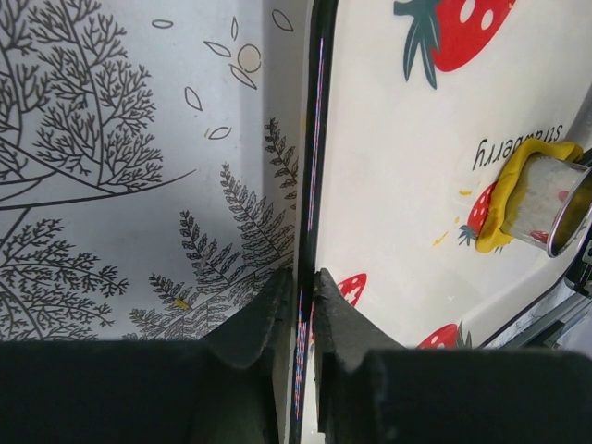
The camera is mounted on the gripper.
Looking through the camera, the point at (x=361, y=282) is about 181 millimetres away.
Looking through the camera, the point at (x=574, y=338) is about 735 millimetres away.
Looking through the camera, the point at (x=509, y=17) is about 170 millimetres away.
Looking through the camera, the point at (x=173, y=326) is about 128 millimetres away.
Looking through the camera, the point at (x=172, y=220) is about 112 millimetres away.
